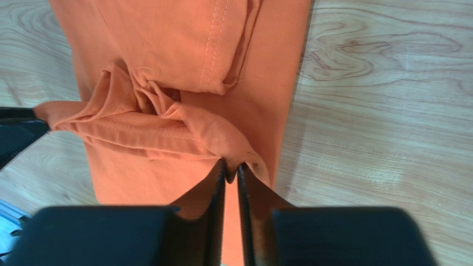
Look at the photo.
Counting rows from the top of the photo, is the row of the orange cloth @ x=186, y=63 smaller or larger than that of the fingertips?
The row number is smaller for the orange cloth @ x=186, y=63.
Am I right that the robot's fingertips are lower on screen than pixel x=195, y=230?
No.
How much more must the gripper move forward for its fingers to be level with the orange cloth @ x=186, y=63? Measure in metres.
0.059 metres in the pointing direction.
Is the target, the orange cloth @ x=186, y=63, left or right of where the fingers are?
Easy: left.
